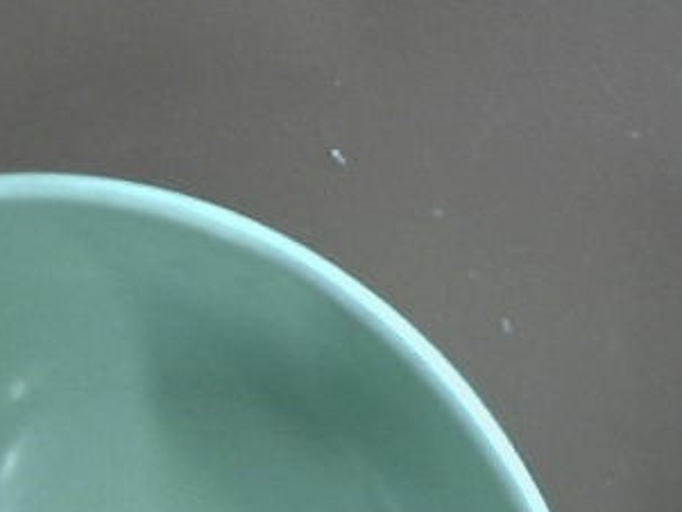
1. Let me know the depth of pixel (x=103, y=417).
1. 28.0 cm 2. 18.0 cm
2
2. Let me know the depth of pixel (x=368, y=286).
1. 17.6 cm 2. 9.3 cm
1
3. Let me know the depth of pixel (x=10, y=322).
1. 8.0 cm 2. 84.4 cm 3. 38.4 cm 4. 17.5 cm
4
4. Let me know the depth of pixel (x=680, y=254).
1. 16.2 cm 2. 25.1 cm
1
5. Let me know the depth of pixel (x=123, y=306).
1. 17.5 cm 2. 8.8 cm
1
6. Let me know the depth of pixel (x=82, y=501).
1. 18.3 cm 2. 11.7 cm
1
